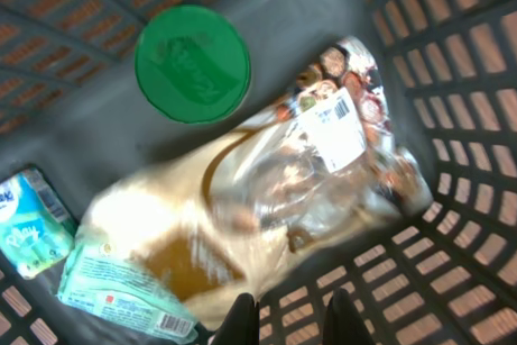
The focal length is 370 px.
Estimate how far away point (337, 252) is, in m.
0.33
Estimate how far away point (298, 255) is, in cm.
29.6
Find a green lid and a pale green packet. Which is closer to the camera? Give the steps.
Green lid: at (192, 52), depth ≈ 20.5 cm
Pale green packet: at (107, 287), depth ≈ 29.8 cm
Comparison: 20.5 < 29.8
Answer: green lid
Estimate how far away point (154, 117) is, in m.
0.29
